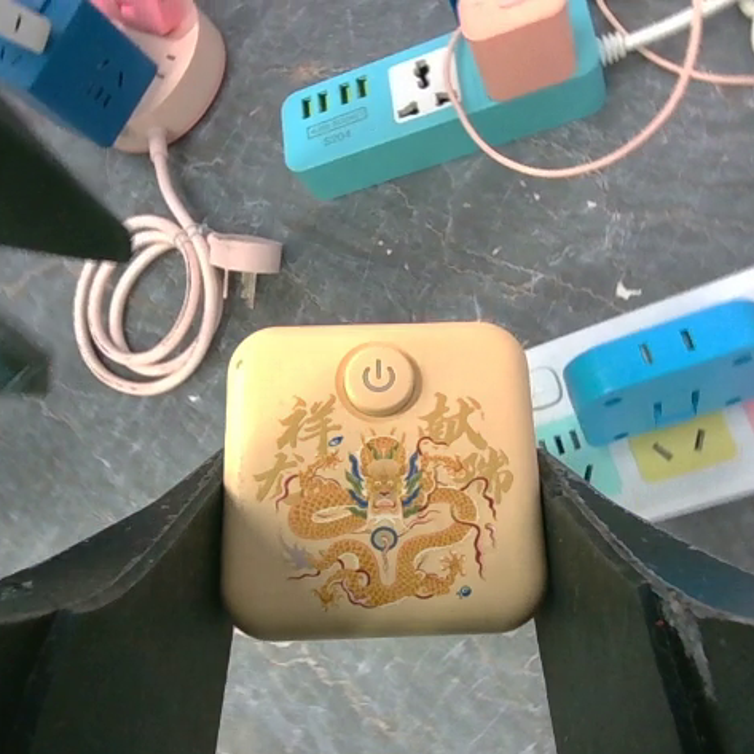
How far does the beige socket cube near <380, 447> lie from the point of view of this shot? Tell me briefly. Answer: Around 4.7 inches.
What's the distance from my viewpoint to the blue plug block near <686, 367>? Answer in a sentence. Answer: The camera is 8.1 inches from the blue plug block near <686, 367>.
Range to the white power strip? Tell me briefly. Answer: 9.9 inches.
Check whether the width of the beige socket cube near <380, 447> is under 0.9 inches. Answer: No
